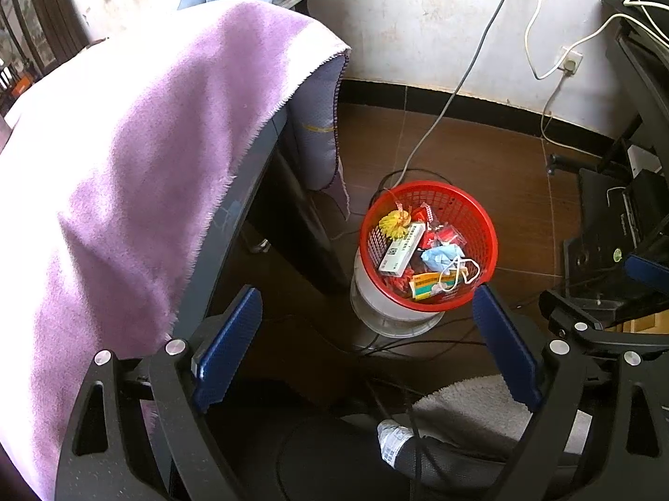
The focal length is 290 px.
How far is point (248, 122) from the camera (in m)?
0.16
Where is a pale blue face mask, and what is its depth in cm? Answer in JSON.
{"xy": [441, 258], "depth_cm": 45.1}
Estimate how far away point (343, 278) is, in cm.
69.6
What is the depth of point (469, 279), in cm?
43.8
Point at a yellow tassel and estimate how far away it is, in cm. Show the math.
Position in the image: (393, 225)
Opposite edges: (383, 234), (409, 214)
Apparent size = sqrt((409 - 383)^2 + (234 - 214)^2) = 33 px
True size: about 5.5 cm
Distance from the camera = focal length * true size / apparent size = 290 * 5.5 / 33 = 48.3 cm
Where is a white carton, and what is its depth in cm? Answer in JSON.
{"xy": [400, 251], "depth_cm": 45.4}
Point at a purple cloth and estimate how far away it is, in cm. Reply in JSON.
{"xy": [133, 143], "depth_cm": 9.5}
